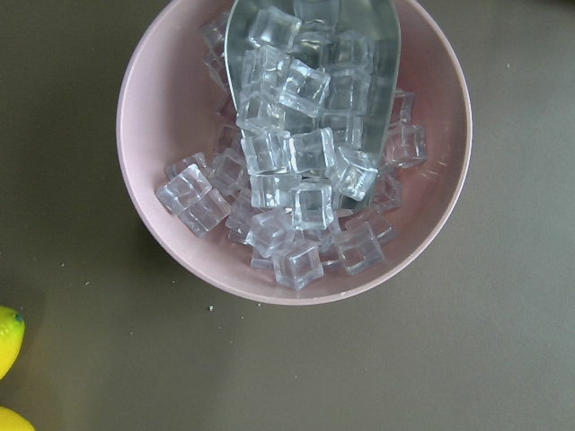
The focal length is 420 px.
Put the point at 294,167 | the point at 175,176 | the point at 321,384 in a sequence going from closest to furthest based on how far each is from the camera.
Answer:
the point at 294,167 < the point at 175,176 < the point at 321,384

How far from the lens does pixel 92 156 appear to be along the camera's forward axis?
0.330 metres

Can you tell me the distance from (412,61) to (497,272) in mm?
178

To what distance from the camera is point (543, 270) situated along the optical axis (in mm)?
326

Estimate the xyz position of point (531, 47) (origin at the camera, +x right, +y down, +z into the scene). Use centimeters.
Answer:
(19.6, -13.5, 33.4)

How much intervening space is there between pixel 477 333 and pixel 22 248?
36.3 centimetres

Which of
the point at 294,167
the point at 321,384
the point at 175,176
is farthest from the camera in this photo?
the point at 321,384

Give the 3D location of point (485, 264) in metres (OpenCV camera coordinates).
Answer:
(0.155, 0.040, 0.327)

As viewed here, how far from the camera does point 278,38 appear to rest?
0.245 metres

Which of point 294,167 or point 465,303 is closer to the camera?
point 294,167

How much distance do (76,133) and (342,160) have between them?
0.223m

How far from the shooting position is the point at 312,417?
32.1 centimetres

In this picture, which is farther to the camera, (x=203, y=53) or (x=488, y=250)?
(x=488, y=250)

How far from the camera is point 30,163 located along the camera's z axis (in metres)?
0.329

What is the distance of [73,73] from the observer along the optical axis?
33.3 cm

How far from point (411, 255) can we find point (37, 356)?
29.3 cm

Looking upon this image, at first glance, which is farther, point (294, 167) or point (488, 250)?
point (488, 250)

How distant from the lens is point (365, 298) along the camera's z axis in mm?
325

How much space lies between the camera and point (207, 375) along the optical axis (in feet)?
1.058

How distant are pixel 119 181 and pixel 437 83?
244 millimetres

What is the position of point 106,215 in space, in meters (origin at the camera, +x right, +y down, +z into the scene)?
(-0.144, 0.001, 0.328)

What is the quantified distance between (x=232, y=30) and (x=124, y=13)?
0.151 metres

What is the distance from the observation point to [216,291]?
12.81 inches
